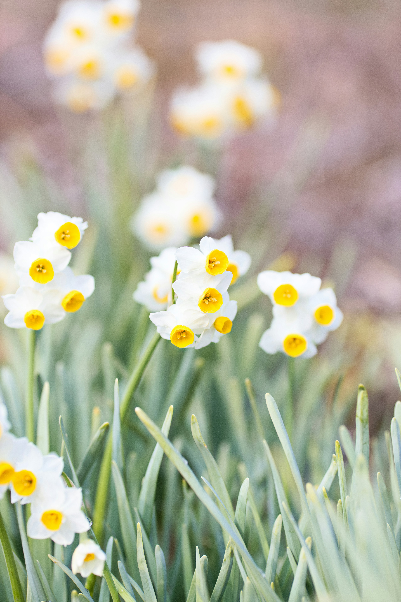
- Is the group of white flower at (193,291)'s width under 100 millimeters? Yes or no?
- Yes.
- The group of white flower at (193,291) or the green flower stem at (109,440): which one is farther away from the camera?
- The green flower stem.
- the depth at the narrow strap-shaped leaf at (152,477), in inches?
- 13.6 inches.
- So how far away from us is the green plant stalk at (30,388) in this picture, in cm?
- 35.3 centimeters.
